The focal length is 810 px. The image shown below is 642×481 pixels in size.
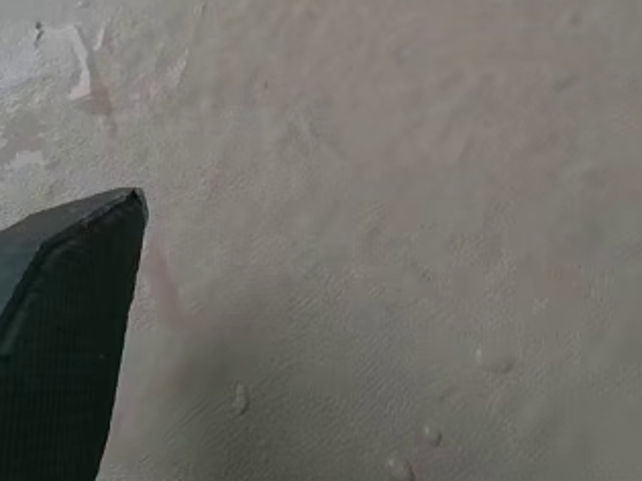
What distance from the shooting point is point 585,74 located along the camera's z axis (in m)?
0.133

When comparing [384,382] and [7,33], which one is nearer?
[384,382]

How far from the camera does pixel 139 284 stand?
116 millimetres

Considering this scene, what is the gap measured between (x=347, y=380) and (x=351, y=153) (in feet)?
0.119

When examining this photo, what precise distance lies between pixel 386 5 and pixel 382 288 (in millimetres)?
55

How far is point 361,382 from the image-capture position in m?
0.109

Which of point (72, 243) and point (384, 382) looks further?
point (384, 382)

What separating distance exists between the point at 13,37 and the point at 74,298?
0.075 metres

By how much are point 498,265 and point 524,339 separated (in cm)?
1.2

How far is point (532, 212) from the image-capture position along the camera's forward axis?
121 mm

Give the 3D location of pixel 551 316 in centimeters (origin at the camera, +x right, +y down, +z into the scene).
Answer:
(3.2, 1.1, 11.3)

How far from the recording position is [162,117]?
0.129 m

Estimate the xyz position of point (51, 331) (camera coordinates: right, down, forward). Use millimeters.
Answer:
(-24, 8, 74)

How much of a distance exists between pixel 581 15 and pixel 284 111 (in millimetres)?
56

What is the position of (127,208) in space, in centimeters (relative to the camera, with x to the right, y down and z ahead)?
(-2.2, -0.4, 9.5)

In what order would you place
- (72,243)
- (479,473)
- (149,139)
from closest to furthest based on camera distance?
(72,243) < (479,473) < (149,139)

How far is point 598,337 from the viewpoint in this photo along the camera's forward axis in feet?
0.367

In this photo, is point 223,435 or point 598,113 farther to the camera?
point 598,113

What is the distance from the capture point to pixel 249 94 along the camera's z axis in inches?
5.18

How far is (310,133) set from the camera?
12.8 centimetres

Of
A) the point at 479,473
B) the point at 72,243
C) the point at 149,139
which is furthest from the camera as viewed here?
the point at 149,139

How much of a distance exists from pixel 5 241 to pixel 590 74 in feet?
0.319

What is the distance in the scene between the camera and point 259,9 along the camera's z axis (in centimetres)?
14.0
